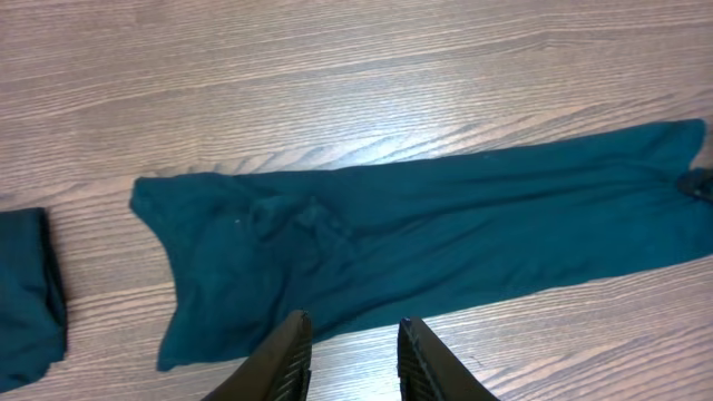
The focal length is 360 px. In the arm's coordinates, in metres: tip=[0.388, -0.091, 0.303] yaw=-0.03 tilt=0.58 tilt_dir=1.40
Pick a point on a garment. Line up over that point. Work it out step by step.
Garment: at (447, 223)
Spot straight below the gripper: (330, 263)
Gap right in the image ≈ 0.132 m
Gap up in the image ≈ 0.047 m
Image right, in the arm's axes = (cos(yaw), sin(yaw)) = (cos(-0.03), sin(-0.03)) = (1.000, -0.030)
Image up, in the arm's axes = (-sin(yaw), cos(yaw)) = (0.030, 1.000)
Move = gap right × image right + gap up × image up = 0.132 × (1.000, -0.030) + 0.047 × (0.030, 1.000) = (0.133, 0.043) m
Target = tip + move = (0.388, -0.091) + (0.133, 0.043) = (0.521, -0.048) m
Distance to move = √(0.133² + 0.043²) = 0.140 m
Lined up before the move (within 0.02 m)? 0.140 ≥ 0.02, so no
